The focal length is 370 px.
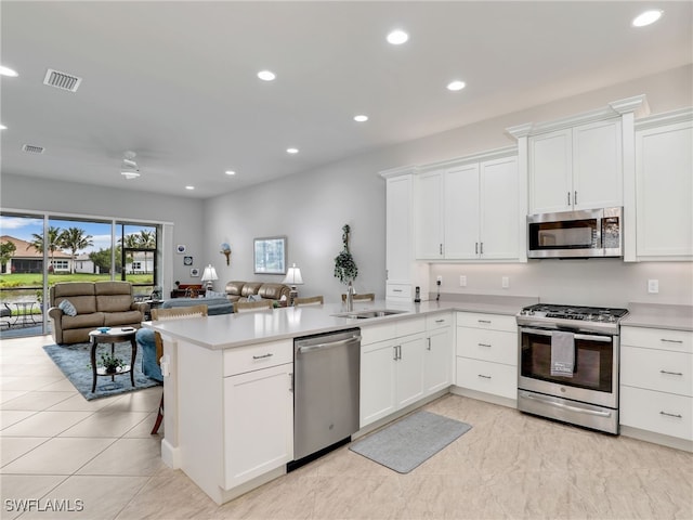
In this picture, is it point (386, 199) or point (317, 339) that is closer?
point (317, 339)

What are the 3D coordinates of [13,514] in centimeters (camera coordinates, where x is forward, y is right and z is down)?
(204, -182, 139)

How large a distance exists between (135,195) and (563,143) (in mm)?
8351

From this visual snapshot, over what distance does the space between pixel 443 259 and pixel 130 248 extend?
725 centimetres

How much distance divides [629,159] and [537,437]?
236 cm

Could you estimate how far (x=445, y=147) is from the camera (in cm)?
466

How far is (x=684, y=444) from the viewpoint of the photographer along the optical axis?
8.90 feet

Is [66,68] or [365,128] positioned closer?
[66,68]

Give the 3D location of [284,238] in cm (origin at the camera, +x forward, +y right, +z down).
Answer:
(699, -117, -40)

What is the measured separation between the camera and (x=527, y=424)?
126 inches

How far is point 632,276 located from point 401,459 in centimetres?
261

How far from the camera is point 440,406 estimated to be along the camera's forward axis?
142 inches

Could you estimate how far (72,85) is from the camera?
11.2ft

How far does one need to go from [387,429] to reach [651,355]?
6.83 feet

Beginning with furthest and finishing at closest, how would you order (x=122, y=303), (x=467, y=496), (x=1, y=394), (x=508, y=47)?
(x=122, y=303), (x=1, y=394), (x=508, y=47), (x=467, y=496)

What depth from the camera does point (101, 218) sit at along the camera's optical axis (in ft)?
25.6

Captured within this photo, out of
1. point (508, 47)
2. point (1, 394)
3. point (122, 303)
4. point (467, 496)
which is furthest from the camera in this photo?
point (122, 303)

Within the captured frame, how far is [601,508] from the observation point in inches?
82.8

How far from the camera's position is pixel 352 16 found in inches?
98.5

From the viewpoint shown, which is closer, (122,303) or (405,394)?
(405,394)

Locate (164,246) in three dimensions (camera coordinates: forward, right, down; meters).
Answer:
(8.80, -4.31, -0.32)

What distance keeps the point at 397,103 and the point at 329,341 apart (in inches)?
102

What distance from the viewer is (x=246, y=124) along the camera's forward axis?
14.5 feet
